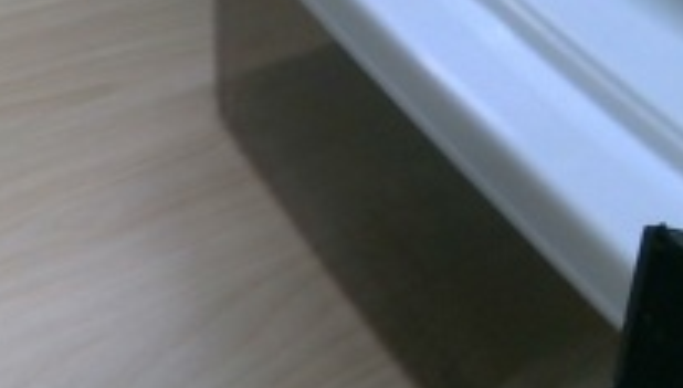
Comparing pixel (522, 247) and the box at (535, 64), the smaller distance from the camera belongs to the box at (535, 64).
Comparing pixel (154, 4) and pixel (581, 383), the smaller distance from the camera belongs to pixel (581, 383).
Comparing pixel (522, 210) and pixel (575, 366), the smaller distance from the camera belongs to pixel (522, 210).
Comparing pixel (210, 38) and pixel (283, 240), the smaller distance from the camera belongs to pixel (283, 240).
The box at (535, 64) and pixel (581, 383) are 15 centimetres apart.
Going straight from pixel (522, 210) to pixel (154, 4) covers 25 centimetres.
